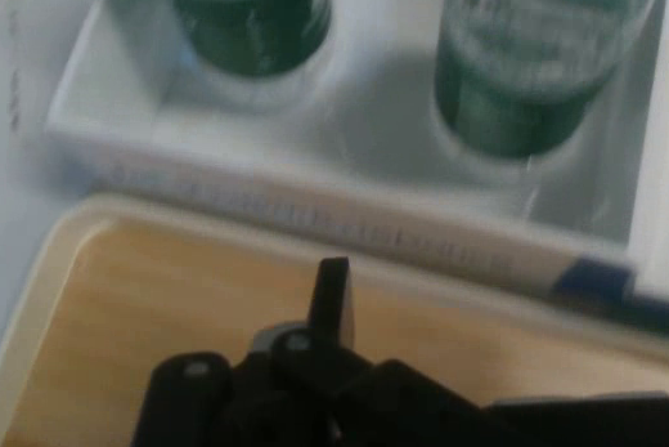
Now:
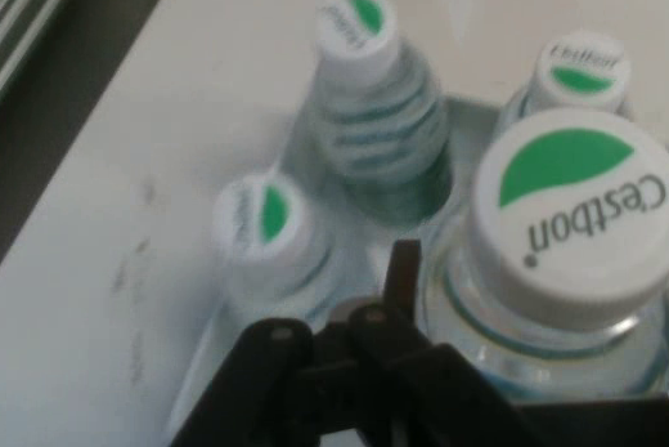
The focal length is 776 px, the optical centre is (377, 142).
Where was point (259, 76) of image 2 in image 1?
out of view
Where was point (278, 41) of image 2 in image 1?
out of view
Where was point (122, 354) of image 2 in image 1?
out of view
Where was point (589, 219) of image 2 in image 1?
out of view
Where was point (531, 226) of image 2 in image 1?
out of view
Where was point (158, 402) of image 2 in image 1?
[48, 147]
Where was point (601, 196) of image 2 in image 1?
out of view
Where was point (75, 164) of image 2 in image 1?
out of view
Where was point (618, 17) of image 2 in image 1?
out of view
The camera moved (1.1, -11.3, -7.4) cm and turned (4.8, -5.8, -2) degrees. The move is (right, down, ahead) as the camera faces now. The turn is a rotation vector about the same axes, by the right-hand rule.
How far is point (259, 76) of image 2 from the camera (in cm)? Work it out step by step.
Same point in image 1: out of view, so can't triangulate
Estimated depth ≈ 49.0 cm
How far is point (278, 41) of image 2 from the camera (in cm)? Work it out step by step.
Same point in image 1: out of view, so can't triangulate
Estimated depth ≈ 49.9 cm
